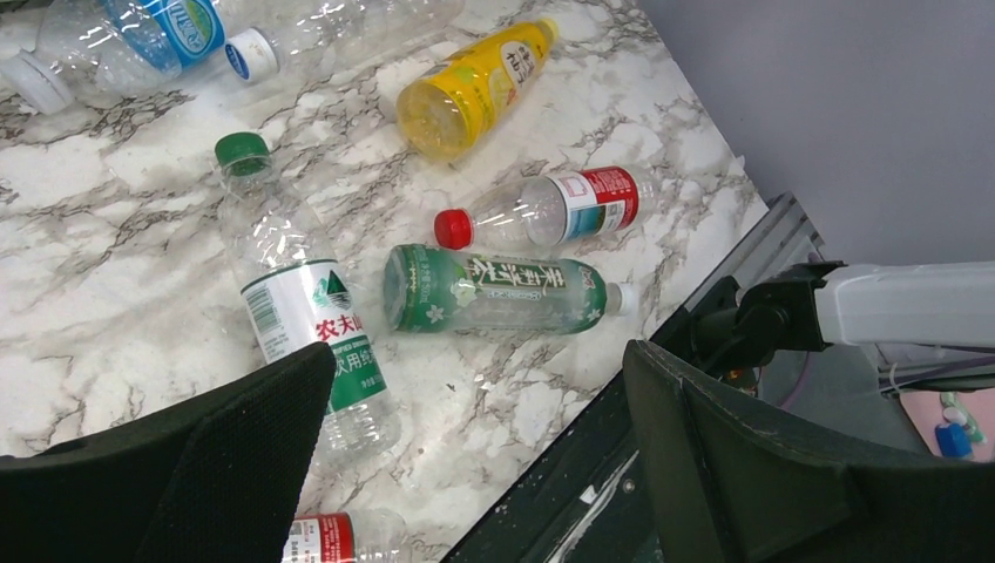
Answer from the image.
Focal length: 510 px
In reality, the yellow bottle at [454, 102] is 60 millimetres wide.
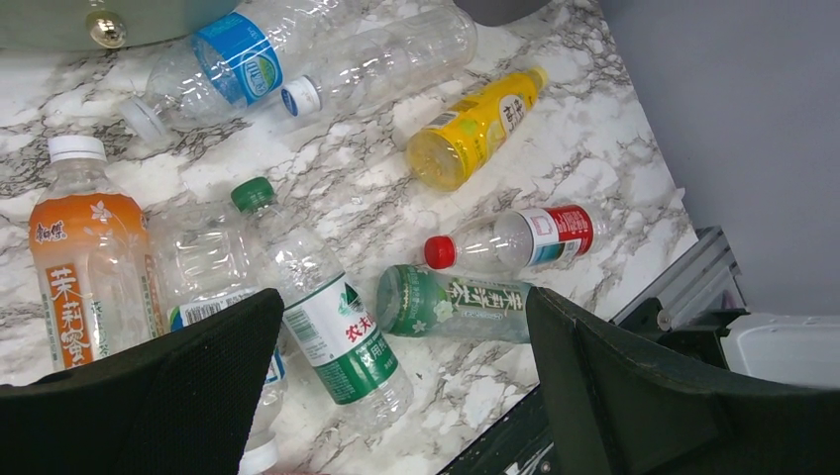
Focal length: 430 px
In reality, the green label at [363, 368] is 35 millimetres wide.
